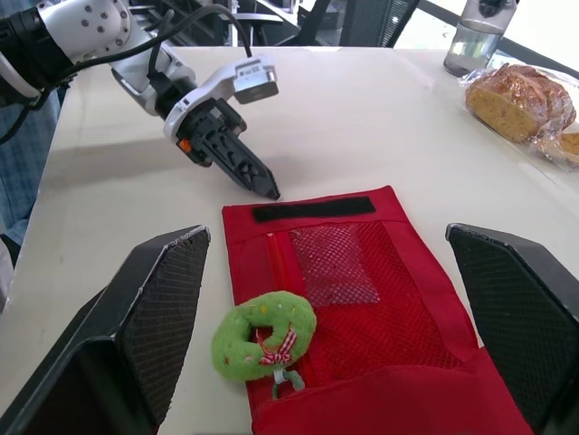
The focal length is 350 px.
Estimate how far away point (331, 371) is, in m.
0.228
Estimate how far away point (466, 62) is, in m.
0.639
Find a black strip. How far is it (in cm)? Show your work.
Pixel: (360, 204)
Edges: (254, 216), (371, 204)
Apparent size = sqrt((371 - 254)**2 + (216 - 204)**2) = 118 px
Real size ~ 12.0 cm
Distance = focal length * real size / apparent size = 350 * 12.0 / 118 = 35.6 cm
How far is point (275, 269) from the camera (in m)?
0.288
